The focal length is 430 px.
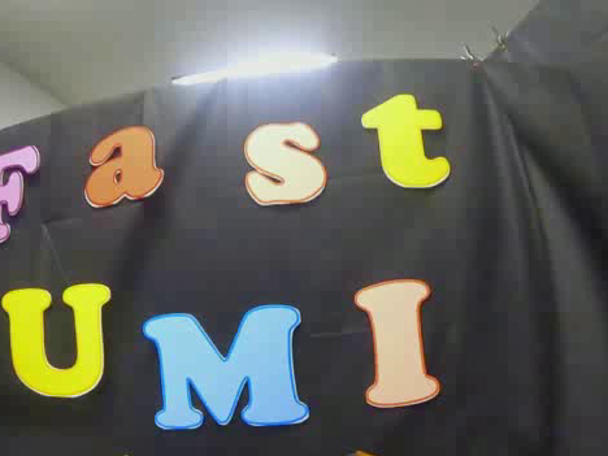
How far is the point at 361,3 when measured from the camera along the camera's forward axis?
7.739 ft

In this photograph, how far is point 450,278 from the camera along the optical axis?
0.851 m

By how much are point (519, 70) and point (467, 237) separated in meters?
0.542

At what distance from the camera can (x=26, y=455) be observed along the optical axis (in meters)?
0.686

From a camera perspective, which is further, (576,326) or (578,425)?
(576,326)

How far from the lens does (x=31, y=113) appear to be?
2.562 meters

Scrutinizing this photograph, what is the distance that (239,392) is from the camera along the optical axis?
760 mm

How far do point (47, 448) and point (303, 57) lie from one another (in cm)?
306.6

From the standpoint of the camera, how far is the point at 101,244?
897 mm

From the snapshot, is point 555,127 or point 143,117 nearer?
point 555,127

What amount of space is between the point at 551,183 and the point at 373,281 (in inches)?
19.70

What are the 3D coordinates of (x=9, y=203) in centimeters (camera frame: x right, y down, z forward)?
(-77.8, -10.8, 91.5)

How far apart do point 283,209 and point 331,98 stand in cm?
39.3

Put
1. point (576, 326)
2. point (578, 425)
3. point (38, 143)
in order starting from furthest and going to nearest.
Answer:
point (38, 143) → point (576, 326) → point (578, 425)

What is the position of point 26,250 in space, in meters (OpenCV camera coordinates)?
(-0.706, 0.040, 0.895)

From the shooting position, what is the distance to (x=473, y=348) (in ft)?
2.571

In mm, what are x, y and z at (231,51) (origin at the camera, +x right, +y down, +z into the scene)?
(-465, -1482, 2759)

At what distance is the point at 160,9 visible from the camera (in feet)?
7.276

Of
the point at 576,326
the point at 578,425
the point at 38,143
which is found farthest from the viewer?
the point at 38,143

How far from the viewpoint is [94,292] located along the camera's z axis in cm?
85.0

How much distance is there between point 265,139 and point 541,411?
94.2cm

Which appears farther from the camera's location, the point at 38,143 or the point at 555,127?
the point at 38,143

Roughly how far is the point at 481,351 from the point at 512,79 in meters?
0.782
